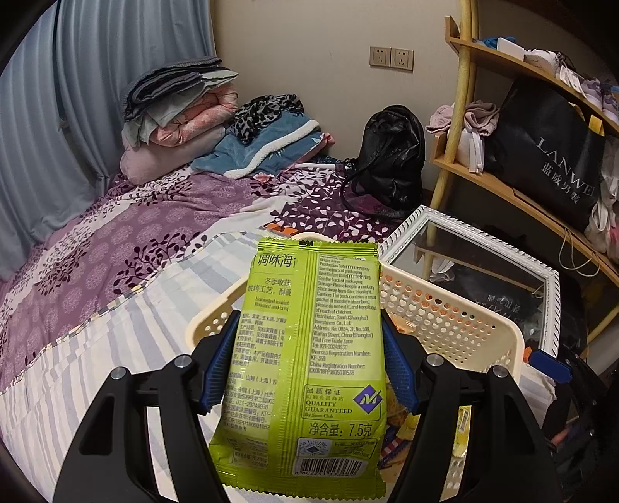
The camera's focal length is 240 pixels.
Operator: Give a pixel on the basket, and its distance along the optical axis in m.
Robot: (445, 321), 0.218m
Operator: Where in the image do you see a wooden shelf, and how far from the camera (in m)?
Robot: (503, 190), 0.394m
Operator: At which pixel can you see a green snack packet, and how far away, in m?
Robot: (306, 348), 0.090m
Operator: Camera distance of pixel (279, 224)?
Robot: The depth of pixel (279, 224) is 0.630m.
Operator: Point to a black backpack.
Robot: (391, 155)
